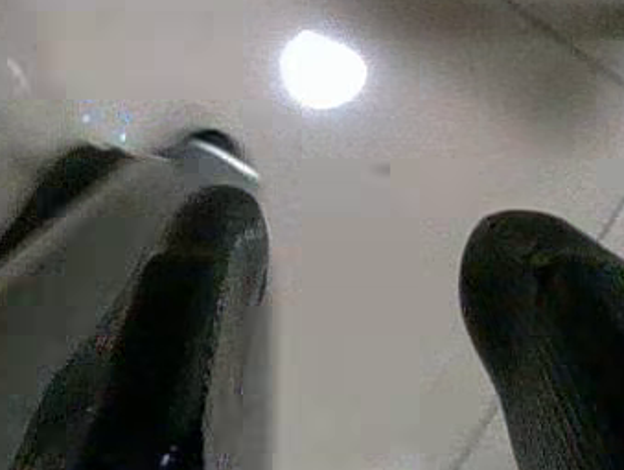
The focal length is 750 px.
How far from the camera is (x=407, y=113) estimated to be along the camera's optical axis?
610 millimetres

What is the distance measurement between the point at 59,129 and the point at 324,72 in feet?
0.71

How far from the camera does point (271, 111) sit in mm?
596

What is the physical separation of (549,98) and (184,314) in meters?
0.61

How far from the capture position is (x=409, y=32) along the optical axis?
59.3 centimetres

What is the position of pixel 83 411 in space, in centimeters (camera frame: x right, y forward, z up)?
(-1.9, 6.2, -1.4)

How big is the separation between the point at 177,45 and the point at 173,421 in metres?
0.55

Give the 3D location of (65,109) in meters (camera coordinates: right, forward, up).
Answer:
(-0.195, 0.579, 0.099)

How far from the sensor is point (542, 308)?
3.00 inches

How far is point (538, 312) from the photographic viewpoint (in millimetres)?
77

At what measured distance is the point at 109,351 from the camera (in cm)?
6.7

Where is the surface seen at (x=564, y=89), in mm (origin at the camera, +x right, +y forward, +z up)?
(214, 624, 124)

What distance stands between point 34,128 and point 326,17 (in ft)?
0.81

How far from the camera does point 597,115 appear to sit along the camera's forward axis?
63.5 centimetres

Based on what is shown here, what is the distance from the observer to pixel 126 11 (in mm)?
566

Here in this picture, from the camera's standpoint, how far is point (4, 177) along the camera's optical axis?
0.59 m
